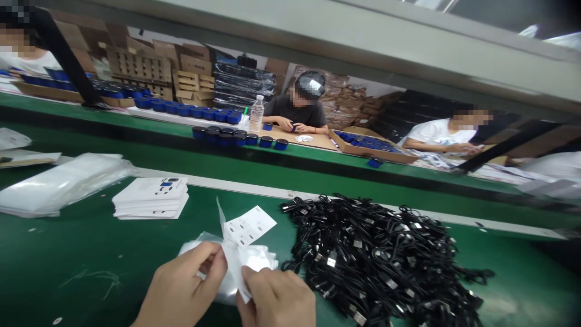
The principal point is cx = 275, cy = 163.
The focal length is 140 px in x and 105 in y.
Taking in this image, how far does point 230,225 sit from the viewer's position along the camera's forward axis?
295 mm

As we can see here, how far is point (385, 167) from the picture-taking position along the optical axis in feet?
2.618

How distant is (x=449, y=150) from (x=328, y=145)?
1.312 metres

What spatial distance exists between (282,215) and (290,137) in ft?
2.015

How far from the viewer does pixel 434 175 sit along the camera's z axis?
848 millimetres

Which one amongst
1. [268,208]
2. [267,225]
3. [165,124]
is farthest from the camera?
[165,124]

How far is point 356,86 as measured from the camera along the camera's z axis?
3.144 m

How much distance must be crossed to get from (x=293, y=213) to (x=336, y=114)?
408.3cm

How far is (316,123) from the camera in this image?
104.8cm

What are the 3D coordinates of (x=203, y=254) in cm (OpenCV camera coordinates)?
(-8.2, 13.9, 16.3)

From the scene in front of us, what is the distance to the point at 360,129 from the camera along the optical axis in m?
3.535

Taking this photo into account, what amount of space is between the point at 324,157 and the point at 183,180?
0.618 metres

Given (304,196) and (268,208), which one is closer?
(268,208)

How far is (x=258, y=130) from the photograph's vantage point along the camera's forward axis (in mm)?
810

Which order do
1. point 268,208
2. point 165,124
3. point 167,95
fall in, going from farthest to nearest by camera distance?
point 167,95
point 165,124
point 268,208

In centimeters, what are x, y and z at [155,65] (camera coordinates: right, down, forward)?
(-214.8, -233.9, 256.0)

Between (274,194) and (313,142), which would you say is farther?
(313,142)

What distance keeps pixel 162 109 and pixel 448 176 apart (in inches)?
66.09

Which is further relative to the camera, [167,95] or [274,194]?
[167,95]

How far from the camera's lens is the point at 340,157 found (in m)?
0.759

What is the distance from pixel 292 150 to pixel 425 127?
1.368 m

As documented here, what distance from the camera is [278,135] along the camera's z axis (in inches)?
33.26

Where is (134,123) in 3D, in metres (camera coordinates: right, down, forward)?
(-0.619, -0.235, 0.626)
